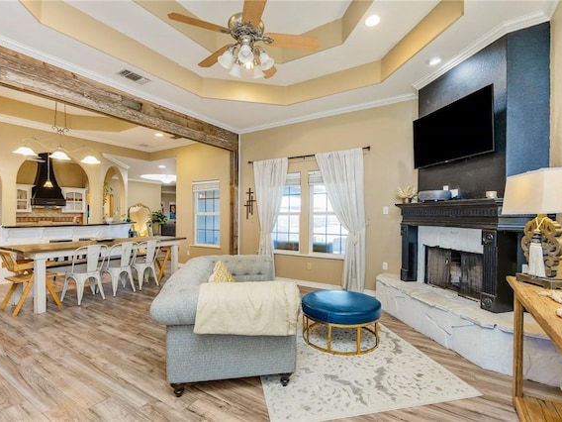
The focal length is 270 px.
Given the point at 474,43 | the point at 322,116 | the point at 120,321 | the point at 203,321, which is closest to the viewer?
the point at 203,321

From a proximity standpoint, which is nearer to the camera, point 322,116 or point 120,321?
point 120,321

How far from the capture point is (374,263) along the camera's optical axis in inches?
169

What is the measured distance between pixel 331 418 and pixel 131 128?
6412mm

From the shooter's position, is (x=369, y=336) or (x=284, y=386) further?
(x=369, y=336)

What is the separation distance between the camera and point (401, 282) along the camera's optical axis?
3.61 meters

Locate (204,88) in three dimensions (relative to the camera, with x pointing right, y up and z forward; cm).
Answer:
(-117, 187, 422)

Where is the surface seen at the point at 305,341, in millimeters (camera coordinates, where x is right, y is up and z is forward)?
(252, -1338, 2806)

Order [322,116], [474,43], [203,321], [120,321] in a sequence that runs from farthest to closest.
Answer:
[322,116]
[120,321]
[474,43]
[203,321]

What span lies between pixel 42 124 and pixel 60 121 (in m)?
0.35

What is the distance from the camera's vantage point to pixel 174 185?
44.9ft

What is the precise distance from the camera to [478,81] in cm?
287

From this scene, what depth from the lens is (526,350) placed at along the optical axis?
2179mm

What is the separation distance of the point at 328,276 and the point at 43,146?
22.6 ft

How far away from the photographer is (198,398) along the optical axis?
77.9 inches

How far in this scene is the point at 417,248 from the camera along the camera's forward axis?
3759mm

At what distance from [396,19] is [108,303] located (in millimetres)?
5187

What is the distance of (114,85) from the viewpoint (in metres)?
3.72

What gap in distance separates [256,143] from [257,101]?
127 centimetres

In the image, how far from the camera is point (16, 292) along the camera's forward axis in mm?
3917

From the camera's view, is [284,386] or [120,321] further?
[120,321]

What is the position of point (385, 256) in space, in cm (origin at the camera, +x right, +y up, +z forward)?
(162, -70, 420)

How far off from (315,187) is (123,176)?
6.75 meters
